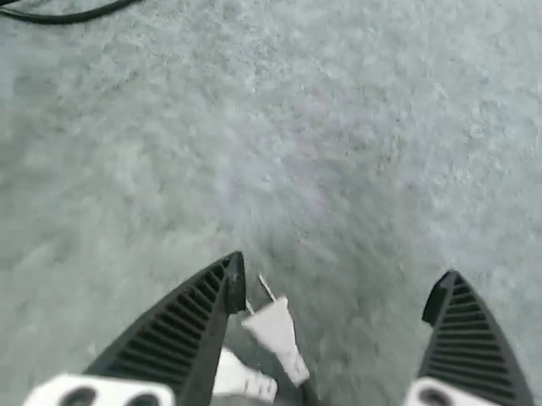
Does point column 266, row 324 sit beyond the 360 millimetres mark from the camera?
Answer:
no
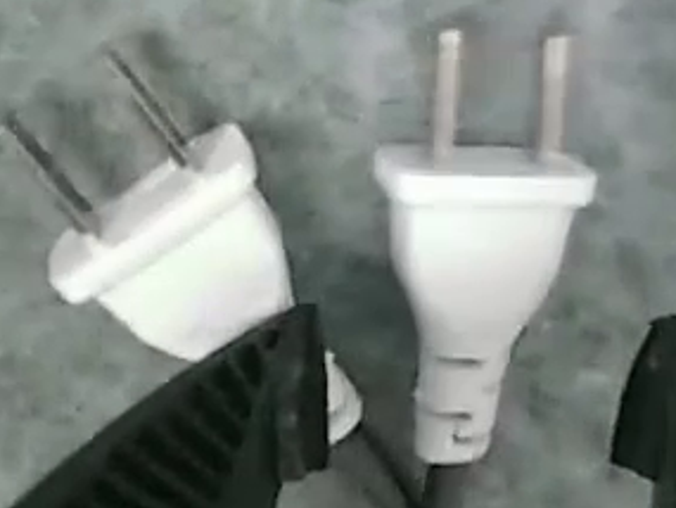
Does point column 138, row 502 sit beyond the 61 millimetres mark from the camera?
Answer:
yes
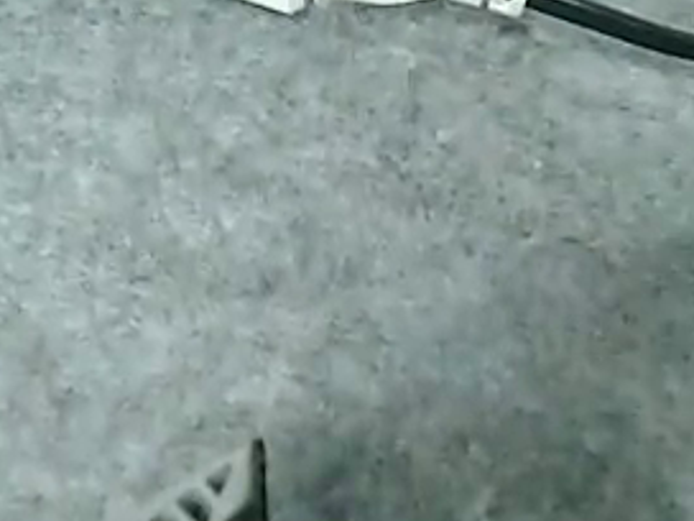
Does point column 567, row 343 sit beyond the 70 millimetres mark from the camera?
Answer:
yes
